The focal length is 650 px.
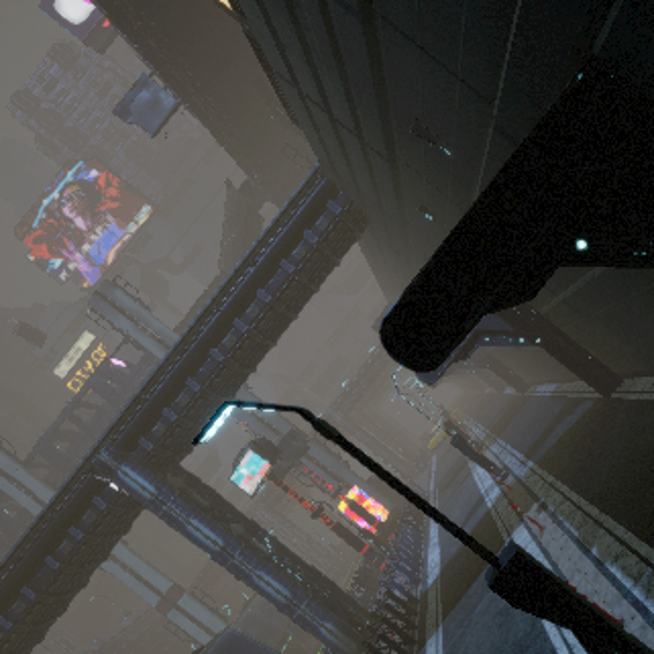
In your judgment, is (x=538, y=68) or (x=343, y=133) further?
(x=343, y=133)

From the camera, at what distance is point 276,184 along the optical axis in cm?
5248

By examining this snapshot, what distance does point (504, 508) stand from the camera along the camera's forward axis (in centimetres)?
1973

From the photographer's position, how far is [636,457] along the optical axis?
12174 millimetres

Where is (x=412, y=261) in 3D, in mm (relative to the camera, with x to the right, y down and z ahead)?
(3874, -2694, 28332)

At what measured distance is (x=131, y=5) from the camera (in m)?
29.6

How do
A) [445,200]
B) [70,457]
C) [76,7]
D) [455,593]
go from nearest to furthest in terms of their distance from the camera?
[445,200] → [455,593] → [70,457] → [76,7]

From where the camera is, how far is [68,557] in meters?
24.7

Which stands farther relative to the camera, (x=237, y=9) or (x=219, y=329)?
(x=219, y=329)

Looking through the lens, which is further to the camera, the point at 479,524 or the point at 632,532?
the point at 479,524

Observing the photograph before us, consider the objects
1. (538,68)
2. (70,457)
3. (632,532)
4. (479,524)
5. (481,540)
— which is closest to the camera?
(538,68)

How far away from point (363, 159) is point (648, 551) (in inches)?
487

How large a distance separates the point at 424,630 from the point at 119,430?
13.3 metres

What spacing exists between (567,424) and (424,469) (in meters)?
43.1

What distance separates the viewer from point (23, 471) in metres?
50.1

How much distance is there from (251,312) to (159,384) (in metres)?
4.39

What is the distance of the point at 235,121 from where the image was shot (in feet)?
137

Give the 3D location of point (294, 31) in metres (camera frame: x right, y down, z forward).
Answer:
(-0.44, -5.38, 13.08)

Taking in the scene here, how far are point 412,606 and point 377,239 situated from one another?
51.0ft

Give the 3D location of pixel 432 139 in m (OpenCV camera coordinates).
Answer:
(2.12, -3.52, 12.72)

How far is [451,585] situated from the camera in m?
18.9

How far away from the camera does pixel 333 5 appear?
10581 mm

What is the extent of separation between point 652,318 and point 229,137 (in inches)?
1382
